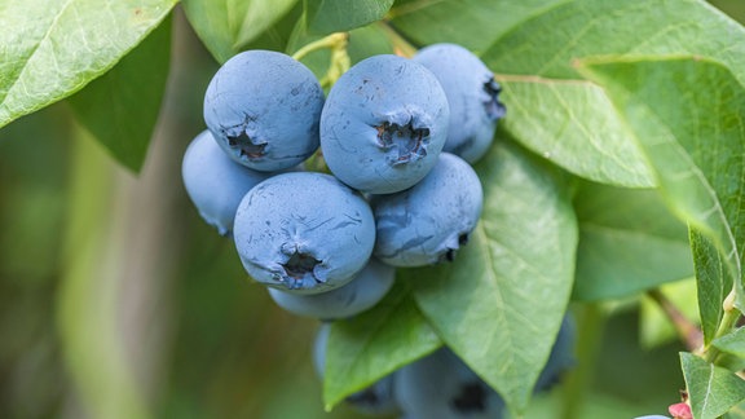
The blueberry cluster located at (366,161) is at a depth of 17.7 centimetres.
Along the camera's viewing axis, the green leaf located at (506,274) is 19.8 centimetres out.
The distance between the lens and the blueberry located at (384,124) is 17.5 centimetres.
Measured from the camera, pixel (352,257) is 17.9 centimetres away.
